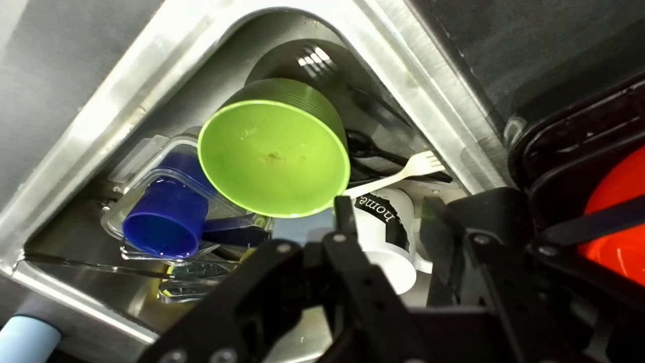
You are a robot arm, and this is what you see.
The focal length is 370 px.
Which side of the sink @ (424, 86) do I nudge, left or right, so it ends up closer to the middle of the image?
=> right
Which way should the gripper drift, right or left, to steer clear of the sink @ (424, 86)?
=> left
